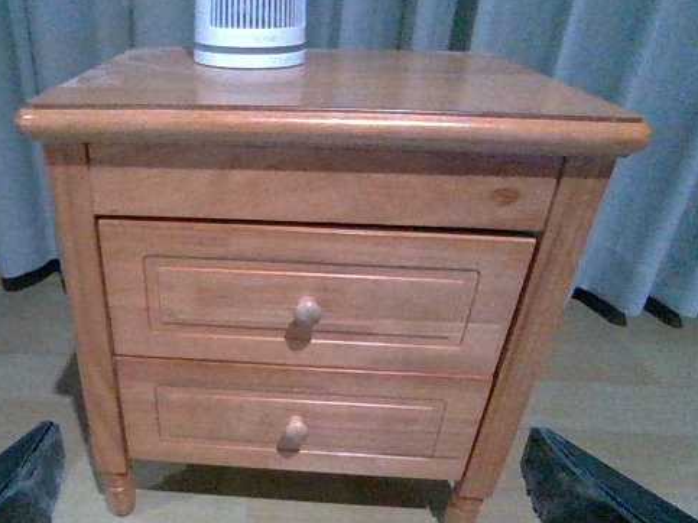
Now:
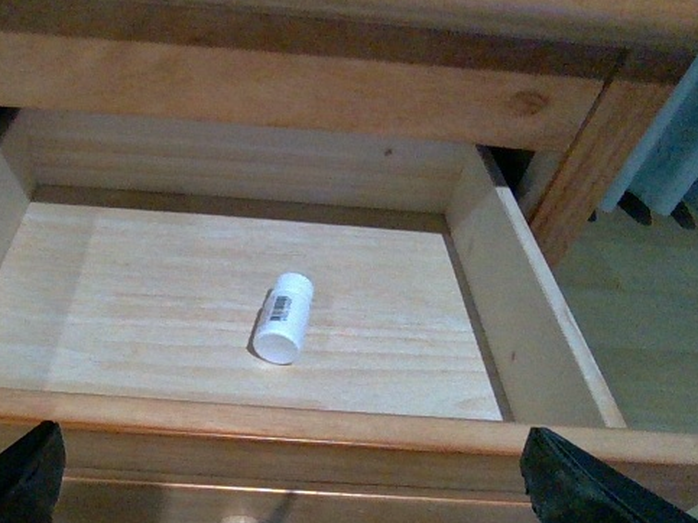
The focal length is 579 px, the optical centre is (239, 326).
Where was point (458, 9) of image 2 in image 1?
[443, 137]
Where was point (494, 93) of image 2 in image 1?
[480, 190]
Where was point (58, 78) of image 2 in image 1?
[179, 196]
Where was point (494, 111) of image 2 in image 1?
[482, 203]
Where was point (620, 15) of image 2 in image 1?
[553, 134]
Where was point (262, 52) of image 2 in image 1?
[315, 172]
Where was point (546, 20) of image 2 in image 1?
[504, 140]
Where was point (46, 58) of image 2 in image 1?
[172, 183]
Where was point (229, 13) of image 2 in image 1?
[293, 149]
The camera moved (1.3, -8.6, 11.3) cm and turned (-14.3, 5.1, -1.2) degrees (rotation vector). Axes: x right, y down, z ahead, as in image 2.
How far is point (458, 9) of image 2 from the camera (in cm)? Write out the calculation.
Same point in image 1: (443, 137)
Lens distortion: small
With the camera's turn undone = (443, 137) rotated by (14.3, -5.1, 1.2) degrees = (413, -28)
Disparity in x = 413 - 458 = -45 px
Pixels from centre = 413 - 239 = 174 px
Depth = (focal length * move right - pixels from centre * move ahead) / disparity = (579 * 1.3 - 174 * 11.3) / (-45) = (752.7 - 1966.2) / (-45) = -1213.5 / (-45) = 27.0 cm
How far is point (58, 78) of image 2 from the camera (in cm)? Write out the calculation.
Same point in image 1: (179, 196)
Lens distortion: small
With the camera's turn undone = (179, 196) rotated by (14.3, -5.1, 1.2) degrees = (122, 26)
Disparity in x = 122 - 58 = 64 px
Pixels from centre = 122 - 239 = -117 px
Depth = (focal length * move right - pixels from centre * move ahead) / disparity = (579 * 1.3 - (-117) * 11.3) / 64 = (752.7 - (-1322.1)) / 64 = 2074.8 / 64 = 32.4 cm
